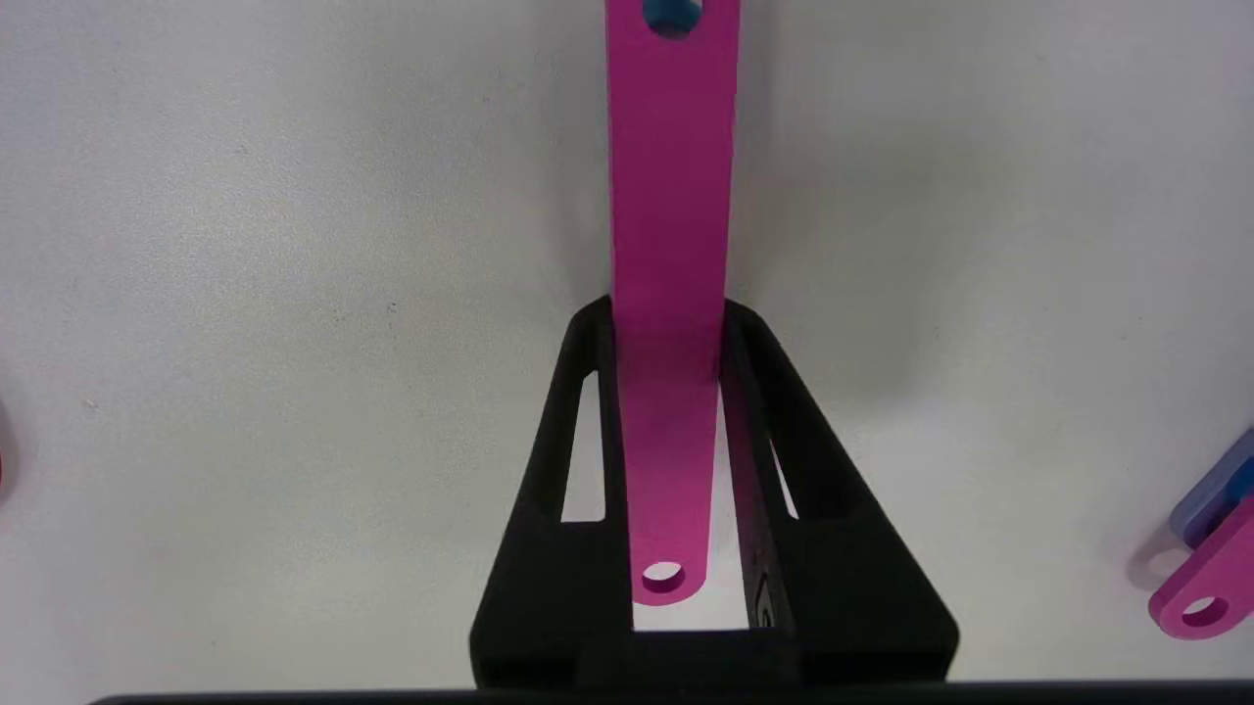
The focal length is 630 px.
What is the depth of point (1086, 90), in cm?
10.4
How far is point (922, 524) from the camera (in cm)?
14.6
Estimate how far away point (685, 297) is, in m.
0.107
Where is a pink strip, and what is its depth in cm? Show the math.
Pixel: (672, 246)
Endpoints: (612, 303), (724, 303)
Size in pixels = 724 - 612 = 112 px
Actual size: about 1.9 cm
Distance from the camera = focal length * actual size / size in pixels = 630 * 1.9 / 112 = 10.7 cm
